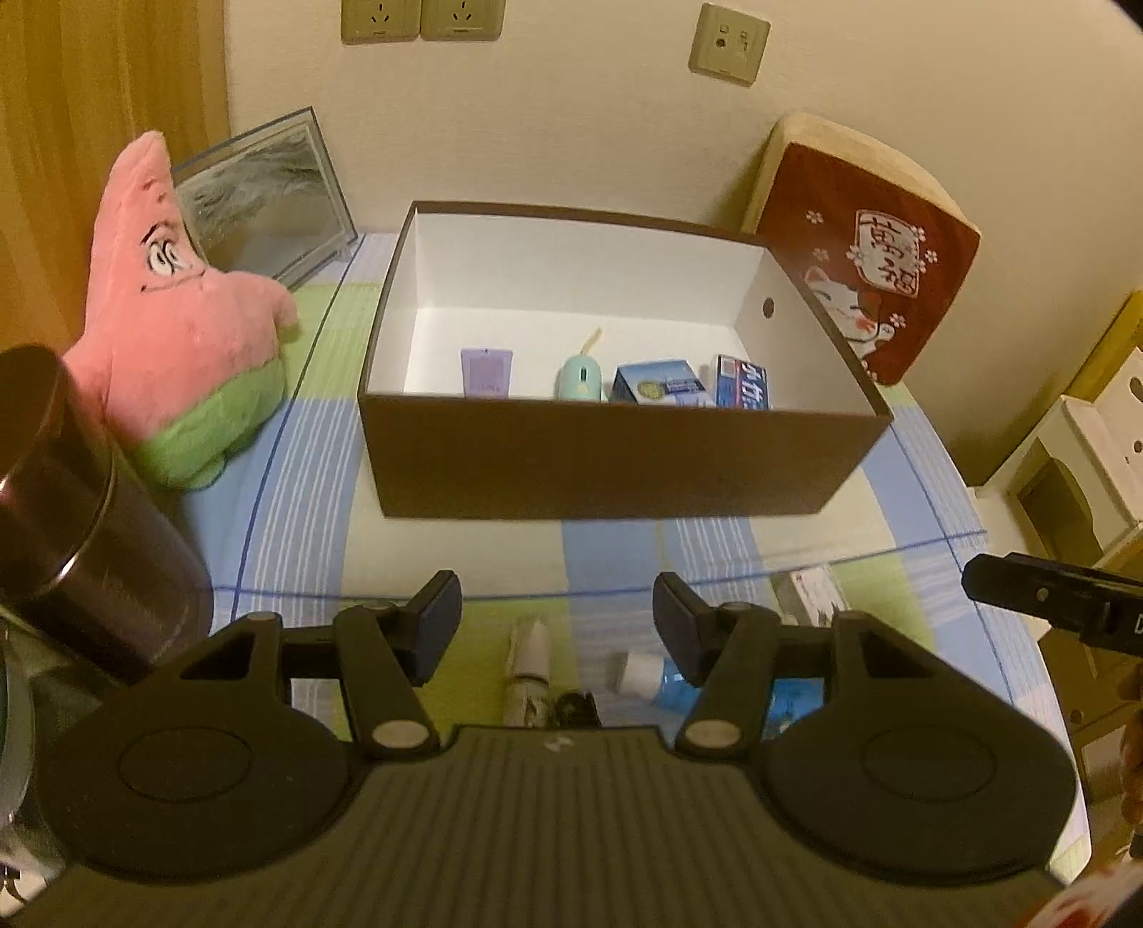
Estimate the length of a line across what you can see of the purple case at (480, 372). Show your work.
Actual span ≈ 4.0 cm
Edge pixels: (462, 372), (509, 374)
Span in pixels = √((509 − 462)² + (374 − 372)²) = 47 px
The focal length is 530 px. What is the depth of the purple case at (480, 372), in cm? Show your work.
Depth = focal length × actual span ÷ span in pixels = 530 × 4.0 ÷ 47 = 45.1 cm
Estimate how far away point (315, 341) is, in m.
0.451
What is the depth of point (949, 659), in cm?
32.4
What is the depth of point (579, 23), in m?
0.428
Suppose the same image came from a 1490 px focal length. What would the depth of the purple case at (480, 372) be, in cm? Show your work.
Depth = focal length × actual span ÷ span in pixels = 1490 × 4.0 ÷ 47 = 126.8 cm
